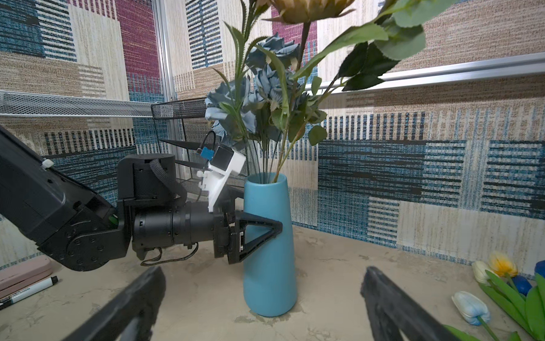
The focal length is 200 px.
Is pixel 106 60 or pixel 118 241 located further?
pixel 106 60

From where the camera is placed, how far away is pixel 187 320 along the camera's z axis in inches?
13.76

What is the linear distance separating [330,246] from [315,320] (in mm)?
216

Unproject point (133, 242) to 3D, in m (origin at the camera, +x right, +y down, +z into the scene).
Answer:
(-0.185, 0.089, 0.268)

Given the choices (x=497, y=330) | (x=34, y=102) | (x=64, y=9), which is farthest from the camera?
(x=64, y=9)

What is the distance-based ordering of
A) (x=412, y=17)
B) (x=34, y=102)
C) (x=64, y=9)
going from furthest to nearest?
(x=64, y=9)
(x=34, y=102)
(x=412, y=17)

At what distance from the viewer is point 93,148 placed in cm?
65.3

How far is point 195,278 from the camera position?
0.440 meters

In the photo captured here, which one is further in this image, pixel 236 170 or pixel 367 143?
pixel 367 143

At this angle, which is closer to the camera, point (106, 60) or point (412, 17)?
point (412, 17)

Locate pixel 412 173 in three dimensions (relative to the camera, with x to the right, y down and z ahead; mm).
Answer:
(340, 5, 521)

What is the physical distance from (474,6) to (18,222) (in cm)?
77.1

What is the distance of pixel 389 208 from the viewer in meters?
0.559

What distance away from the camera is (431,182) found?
50.5 cm

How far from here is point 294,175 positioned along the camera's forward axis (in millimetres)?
676

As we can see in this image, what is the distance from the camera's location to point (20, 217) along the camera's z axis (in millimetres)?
210

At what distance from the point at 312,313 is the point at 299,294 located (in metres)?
0.042

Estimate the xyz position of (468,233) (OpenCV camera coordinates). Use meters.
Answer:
(0.440, 0.131, 0.490)

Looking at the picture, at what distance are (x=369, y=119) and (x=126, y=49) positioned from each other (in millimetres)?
850

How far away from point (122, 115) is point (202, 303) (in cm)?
64.0

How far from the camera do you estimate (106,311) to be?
6.6cm

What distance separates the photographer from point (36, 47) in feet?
1.711
